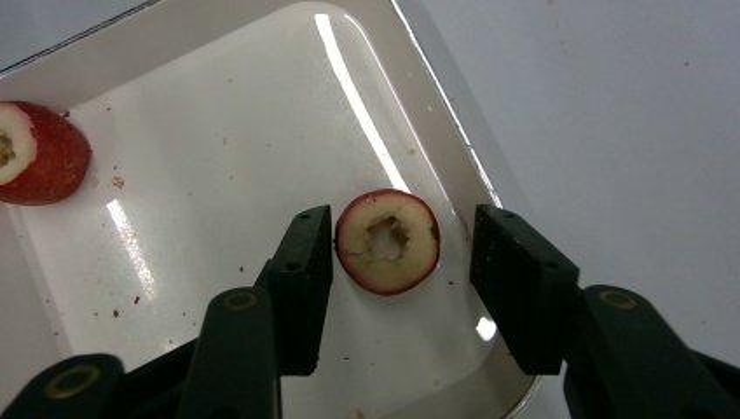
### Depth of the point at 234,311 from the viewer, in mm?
Somewhere near 62mm.

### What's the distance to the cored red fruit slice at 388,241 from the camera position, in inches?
Looks like 4.2in.

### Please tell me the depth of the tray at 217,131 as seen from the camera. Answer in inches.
About 4.9in from the camera.

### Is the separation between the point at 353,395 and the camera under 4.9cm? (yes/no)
no

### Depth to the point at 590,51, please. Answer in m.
Depth: 0.124m.

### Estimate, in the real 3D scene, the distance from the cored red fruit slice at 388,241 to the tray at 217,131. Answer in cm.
My estimate is 6.8cm.

